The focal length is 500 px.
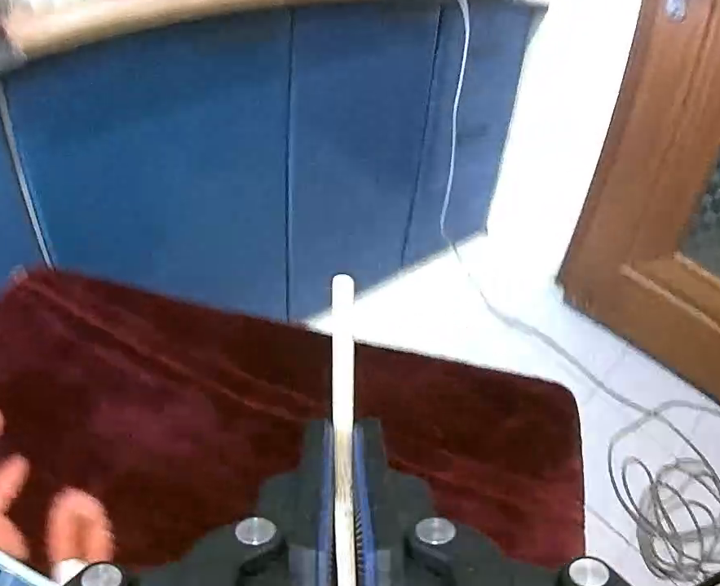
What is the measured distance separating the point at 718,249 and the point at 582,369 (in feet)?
1.606

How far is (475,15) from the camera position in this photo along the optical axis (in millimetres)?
1006

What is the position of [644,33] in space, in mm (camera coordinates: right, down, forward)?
(654, -594, 895)

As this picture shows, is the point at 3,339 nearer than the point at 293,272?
Yes

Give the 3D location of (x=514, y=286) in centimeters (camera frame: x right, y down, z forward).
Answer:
(46.9, -2.0, 147.4)

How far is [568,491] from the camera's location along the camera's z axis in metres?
0.333

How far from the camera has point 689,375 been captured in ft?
3.861

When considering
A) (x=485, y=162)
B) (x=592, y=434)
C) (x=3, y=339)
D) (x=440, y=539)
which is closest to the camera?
(x=440, y=539)

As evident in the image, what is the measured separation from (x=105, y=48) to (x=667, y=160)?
1155 mm

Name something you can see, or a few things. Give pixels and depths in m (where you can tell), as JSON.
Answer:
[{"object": "coiled cable", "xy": [687, 500]}, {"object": "chopstick", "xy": [342, 345], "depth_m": 0.125}]

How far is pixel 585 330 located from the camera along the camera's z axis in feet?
4.423

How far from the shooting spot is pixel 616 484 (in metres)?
0.988

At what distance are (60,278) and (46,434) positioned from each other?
0.632ft

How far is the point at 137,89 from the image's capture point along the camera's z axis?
63.2 cm

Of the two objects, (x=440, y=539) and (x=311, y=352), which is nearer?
(x=440, y=539)

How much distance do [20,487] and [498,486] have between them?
354 mm

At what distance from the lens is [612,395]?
1.181m

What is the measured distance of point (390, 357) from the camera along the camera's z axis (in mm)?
421
